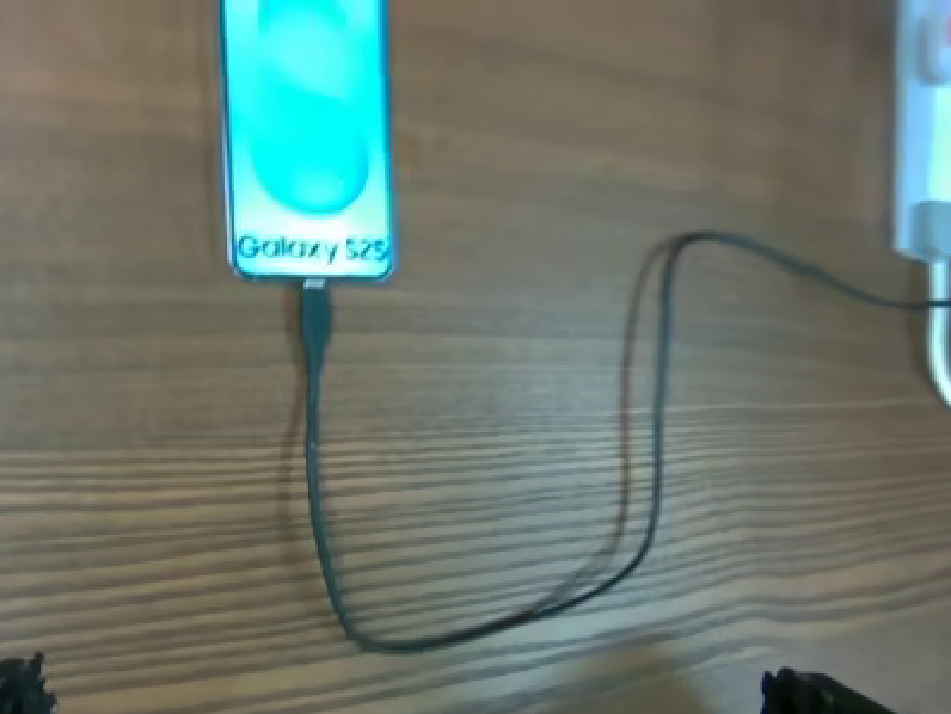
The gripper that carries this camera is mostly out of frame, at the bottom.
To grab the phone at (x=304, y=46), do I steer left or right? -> left
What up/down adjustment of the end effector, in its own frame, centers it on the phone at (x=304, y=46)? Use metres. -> 0.075 m up
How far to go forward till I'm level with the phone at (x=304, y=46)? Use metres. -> approximately 0.277 m
